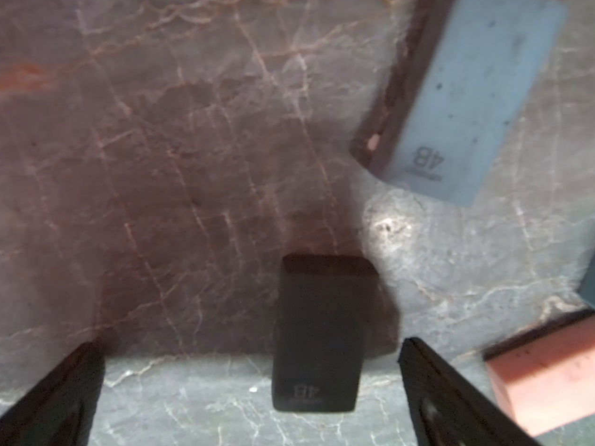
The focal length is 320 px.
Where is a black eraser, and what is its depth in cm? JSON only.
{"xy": [327, 285], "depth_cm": 8.2}
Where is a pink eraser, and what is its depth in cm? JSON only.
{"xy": [591, 365], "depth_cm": 9.3}
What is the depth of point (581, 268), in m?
0.095
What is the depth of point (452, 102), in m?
0.070
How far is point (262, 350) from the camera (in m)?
0.099
